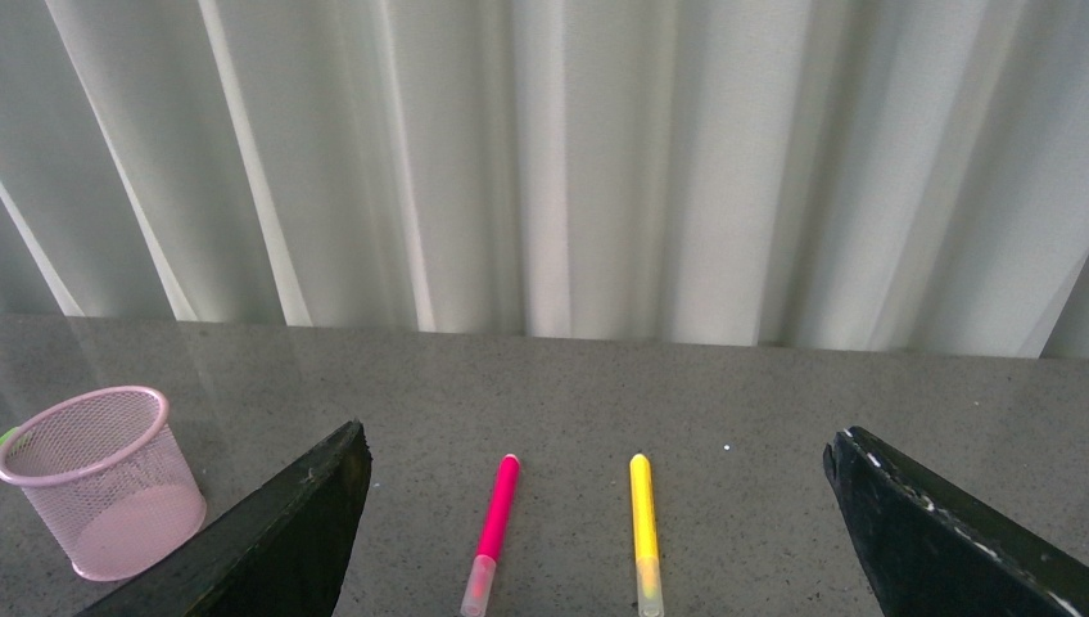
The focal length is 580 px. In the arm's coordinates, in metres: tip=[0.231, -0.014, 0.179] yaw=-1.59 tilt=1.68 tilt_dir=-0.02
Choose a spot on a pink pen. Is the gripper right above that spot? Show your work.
Pink pen: pixel (482, 572)
Where the gripper would land: below the image
Offset right in the image ~ -0.057 m
Offset up in the image ~ 0.191 m
Image right, in the arm's axes = (cos(yaw), sin(yaw)) = (cos(-1.59), sin(-1.59)) = (-0.019, -1.000)
Image up, in the arm's axes = (-sin(yaw), cos(yaw)) = (1.000, -0.019)
Move = offset right * image right + offset up * image up = -0.057 * (-0.019, -1.000) + 0.191 * (1.000, -0.019) = (0.192, 0.053) m
Goal = tip + move = (0.231, -0.014) + (0.192, 0.053) = (0.423, 0.039) m
Distance to move = sqrt(0.192**2 + 0.053**2) = 0.199 m
Lined up (within 0.02 m)? 0.199 >= 0.02, so no
